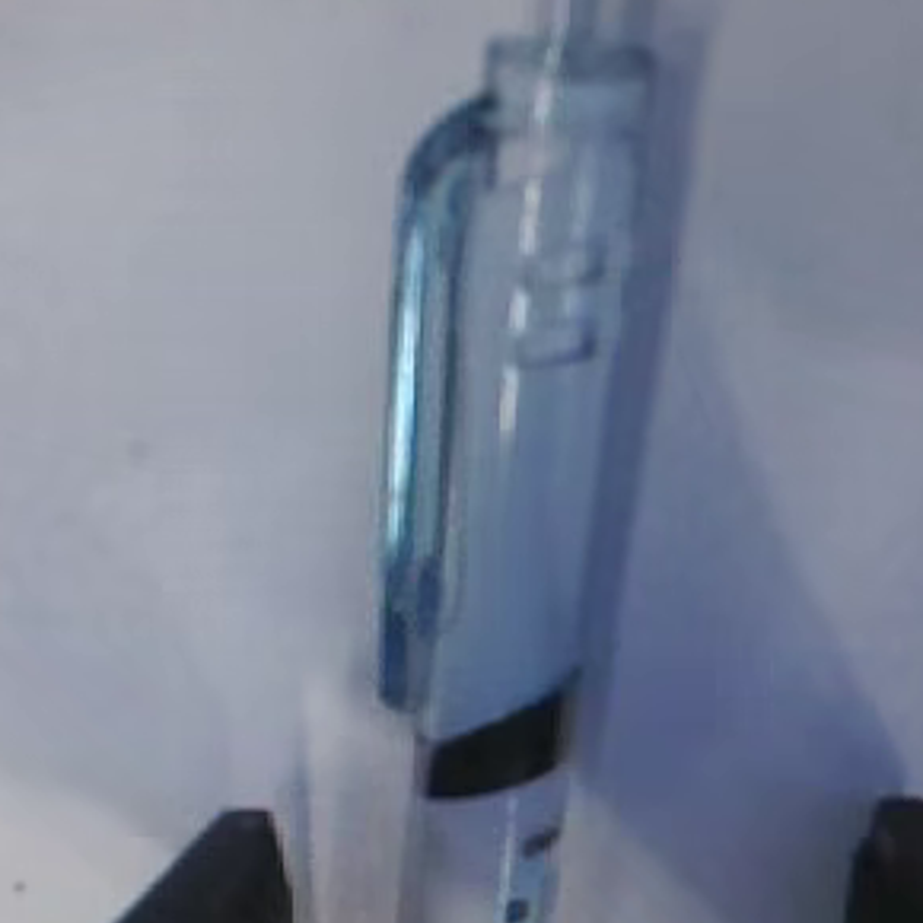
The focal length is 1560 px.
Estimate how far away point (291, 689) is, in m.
0.121
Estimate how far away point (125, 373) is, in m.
0.114
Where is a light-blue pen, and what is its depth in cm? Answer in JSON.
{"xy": [517, 192], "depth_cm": 10.1}
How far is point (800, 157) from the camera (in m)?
0.104
